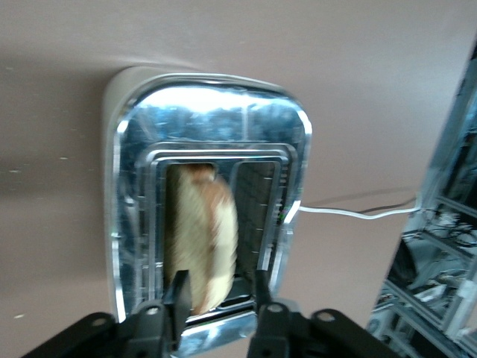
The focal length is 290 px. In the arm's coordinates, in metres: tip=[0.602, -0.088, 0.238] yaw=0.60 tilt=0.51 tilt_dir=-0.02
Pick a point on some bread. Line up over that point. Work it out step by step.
Bread: pixel (201, 212)
Where the gripper would land: (203, 254)
Gap right in the picture ≈ 0.004 m
Gap up in the picture ≈ 0.024 m
Picture right, in the arm's axes = (cos(yaw), sin(yaw)) = (cos(0.60), sin(0.60)) = (0.825, 0.565)
Picture up, in the arm's axes = (-sin(yaw), cos(yaw)) = (-0.565, 0.825)
Move = gap right × picture right + gap up × picture up = 0.004 × (0.825, 0.565) + 0.024 × (-0.565, 0.825) = (-0.010, 0.022) m
New position = tip + move = (0.602, -0.088) + (-0.010, 0.022) = (0.592, -0.066) m
Distance to move = √((-0.010)² + 0.022²) = 0.024 m
Lined up before moving (within 0.02 m)? 0.024 ≥ 0.02, so no
